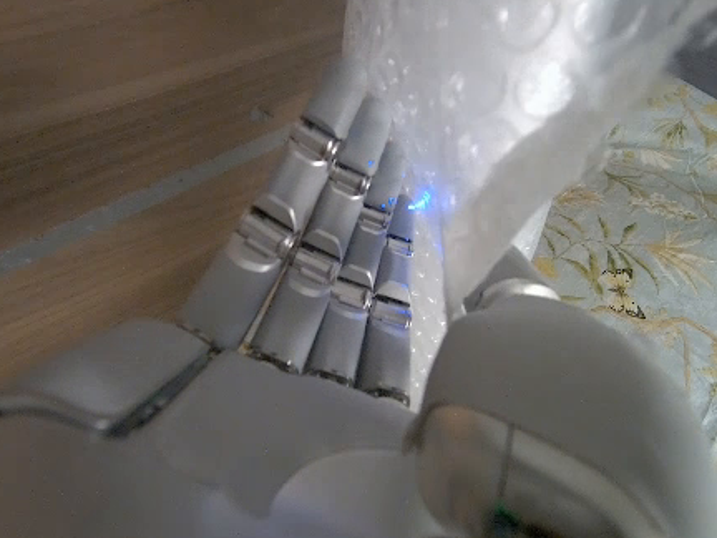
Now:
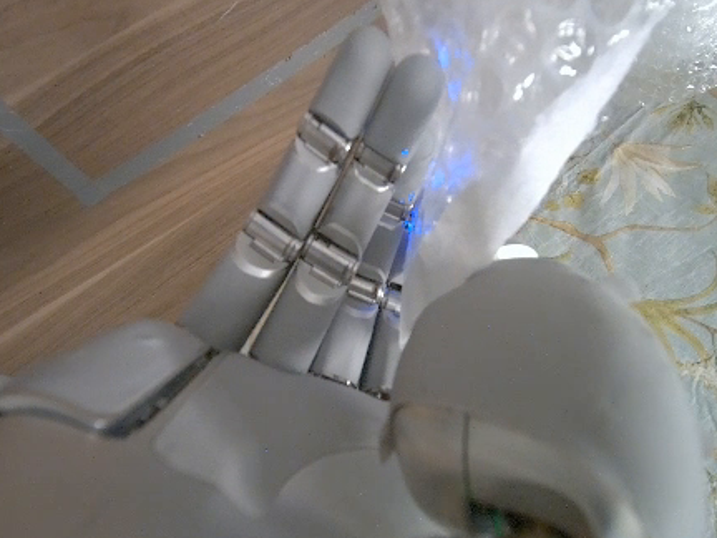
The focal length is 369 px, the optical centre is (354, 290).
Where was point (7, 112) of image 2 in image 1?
out of view
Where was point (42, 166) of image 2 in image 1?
out of view
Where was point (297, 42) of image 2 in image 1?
[58, 218]
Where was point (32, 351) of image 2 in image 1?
out of view
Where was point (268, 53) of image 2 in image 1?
[1, 233]
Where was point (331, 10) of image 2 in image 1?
[113, 185]
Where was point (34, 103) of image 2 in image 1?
out of view
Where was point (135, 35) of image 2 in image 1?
out of view
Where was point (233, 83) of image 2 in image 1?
out of view
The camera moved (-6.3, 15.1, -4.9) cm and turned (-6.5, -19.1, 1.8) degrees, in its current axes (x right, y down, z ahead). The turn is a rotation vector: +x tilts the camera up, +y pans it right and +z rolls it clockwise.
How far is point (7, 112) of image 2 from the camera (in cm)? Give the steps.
In image 1: out of view, so can't triangulate
Depth by eye ≈ 28.2 cm
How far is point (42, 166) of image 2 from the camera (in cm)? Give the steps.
In image 1: out of view, so can't triangulate
Depth by eye ≈ 31.9 cm
